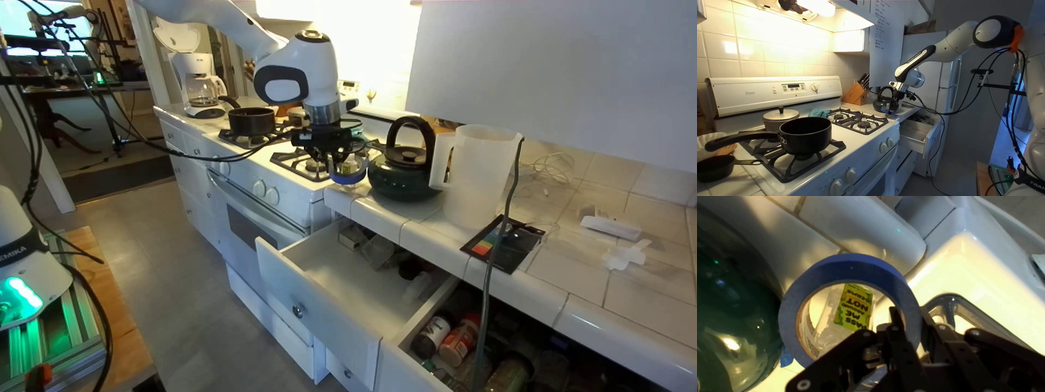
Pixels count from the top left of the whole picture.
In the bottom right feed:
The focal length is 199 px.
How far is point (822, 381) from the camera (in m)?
0.08
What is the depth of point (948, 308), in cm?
20.0
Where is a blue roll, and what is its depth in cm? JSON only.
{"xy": [789, 315], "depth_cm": 13.9}
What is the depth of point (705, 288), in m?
0.12
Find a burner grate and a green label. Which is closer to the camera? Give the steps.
Burner grate: pixel (949, 305), depth ≈ 20.0 cm
Green label: pixel (855, 307), depth ≈ 16.7 cm
Compare the depths: 16.7 < 20.0
Closer: green label
